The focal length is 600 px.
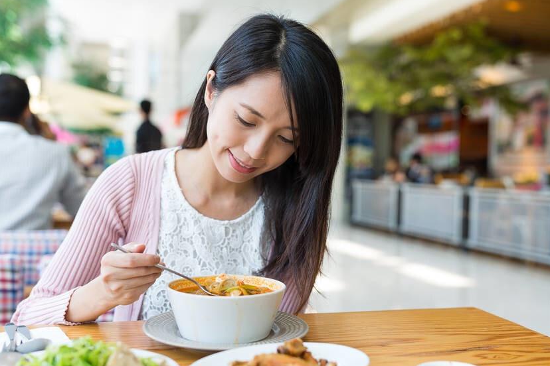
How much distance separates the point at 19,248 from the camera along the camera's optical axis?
2.26m

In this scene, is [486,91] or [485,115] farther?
[485,115]

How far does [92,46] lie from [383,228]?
27807 millimetres

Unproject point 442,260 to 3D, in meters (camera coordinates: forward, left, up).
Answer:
(7.13, -1.99, -0.93)

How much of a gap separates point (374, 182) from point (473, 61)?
2.69 m

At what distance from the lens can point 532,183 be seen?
819cm

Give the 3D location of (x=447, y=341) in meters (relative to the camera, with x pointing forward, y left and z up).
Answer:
(1.08, -0.31, -0.29)

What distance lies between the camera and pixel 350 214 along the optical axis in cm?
1184

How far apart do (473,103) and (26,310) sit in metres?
9.53

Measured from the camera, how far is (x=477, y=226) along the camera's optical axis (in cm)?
782

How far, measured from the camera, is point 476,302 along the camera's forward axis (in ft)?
15.8

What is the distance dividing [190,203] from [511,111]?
978 centimetres

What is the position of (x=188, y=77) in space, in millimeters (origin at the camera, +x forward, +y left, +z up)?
(22702, 3270, 3969)

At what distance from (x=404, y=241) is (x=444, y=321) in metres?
8.05

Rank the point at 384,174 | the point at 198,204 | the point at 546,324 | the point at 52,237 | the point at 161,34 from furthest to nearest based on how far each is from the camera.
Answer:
the point at 161,34 > the point at 384,174 > the point at 546,324 > the point at 52,237 > the point at 198,204

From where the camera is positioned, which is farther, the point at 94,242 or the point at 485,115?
the point at 485,115

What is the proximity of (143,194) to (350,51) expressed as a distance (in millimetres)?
9857

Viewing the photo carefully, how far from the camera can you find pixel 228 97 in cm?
132

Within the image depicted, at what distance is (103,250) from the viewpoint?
53.7 inches

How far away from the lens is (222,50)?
4.72 ft

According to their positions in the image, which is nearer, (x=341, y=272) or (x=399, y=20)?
(x=341, y=272)

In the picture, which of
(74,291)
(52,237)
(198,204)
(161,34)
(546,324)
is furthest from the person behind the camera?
(161,34)

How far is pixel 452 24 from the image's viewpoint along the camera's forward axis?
9457 mm
